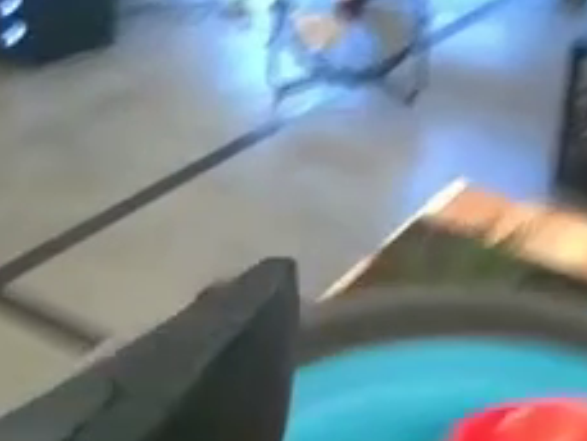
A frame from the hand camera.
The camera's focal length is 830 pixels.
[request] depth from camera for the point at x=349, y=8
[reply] 3.13 meters
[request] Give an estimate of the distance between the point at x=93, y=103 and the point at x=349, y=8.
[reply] 1.01 meters
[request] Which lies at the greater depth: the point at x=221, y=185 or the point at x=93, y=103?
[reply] the point at x=93, y=103
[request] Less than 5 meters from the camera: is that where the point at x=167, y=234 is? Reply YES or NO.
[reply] YES
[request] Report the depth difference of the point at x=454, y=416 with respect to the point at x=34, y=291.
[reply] -1.93 meters
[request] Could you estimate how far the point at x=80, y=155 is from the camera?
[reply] 2.83 meters
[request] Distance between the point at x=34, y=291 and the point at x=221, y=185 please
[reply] 0.66 meters
